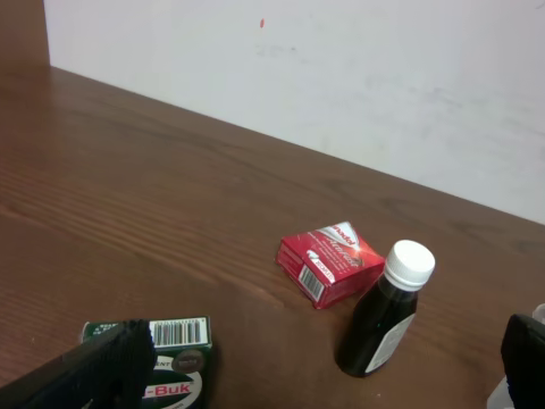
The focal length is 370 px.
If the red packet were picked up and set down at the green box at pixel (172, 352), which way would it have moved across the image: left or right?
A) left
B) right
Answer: A) left
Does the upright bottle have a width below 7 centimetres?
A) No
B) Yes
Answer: B) Yes
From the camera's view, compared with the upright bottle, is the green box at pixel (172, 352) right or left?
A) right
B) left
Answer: B) left
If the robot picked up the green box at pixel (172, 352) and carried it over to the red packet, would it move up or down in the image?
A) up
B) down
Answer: A) up
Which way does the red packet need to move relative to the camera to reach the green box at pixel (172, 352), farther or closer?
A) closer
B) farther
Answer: A) closer
